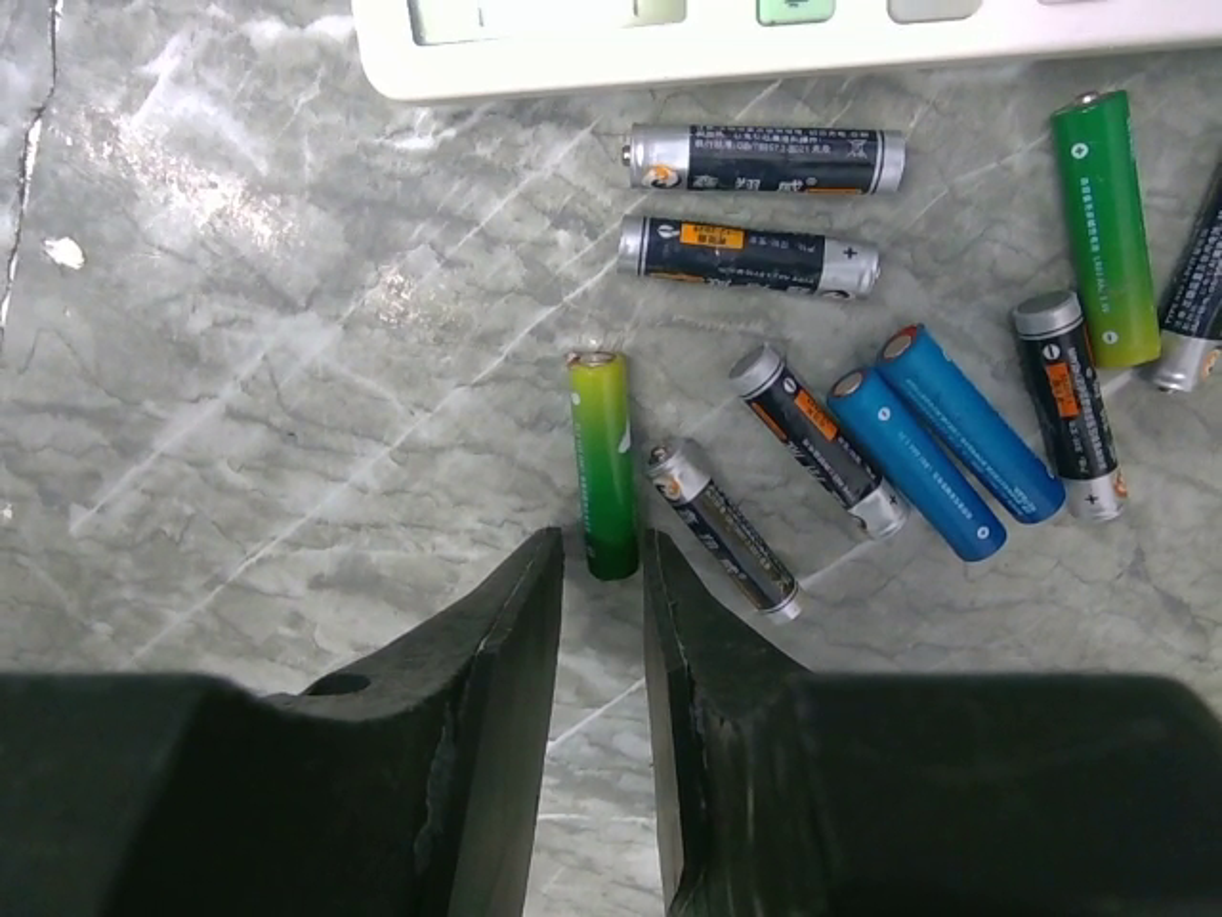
The green battery at 1093,128 sits 112 mm from the camera.
The length of the green battery at 1093,128 is about 43 mm.
